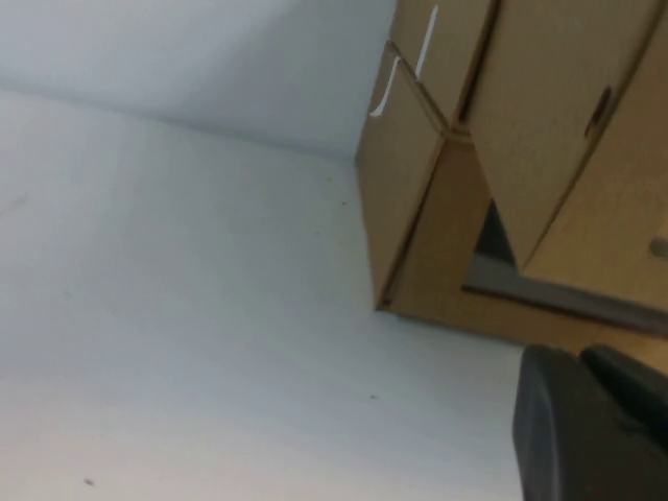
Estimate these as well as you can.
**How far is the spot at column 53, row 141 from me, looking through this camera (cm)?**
50.6 centimetres.

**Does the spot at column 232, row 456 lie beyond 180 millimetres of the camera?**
Yes.

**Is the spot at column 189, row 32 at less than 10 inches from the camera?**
No.

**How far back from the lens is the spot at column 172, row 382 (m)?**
0.310 metres.

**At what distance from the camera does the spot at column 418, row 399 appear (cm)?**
35.5 centimetres.

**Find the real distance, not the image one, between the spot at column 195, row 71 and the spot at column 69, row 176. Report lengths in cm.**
17.6 centimetres.

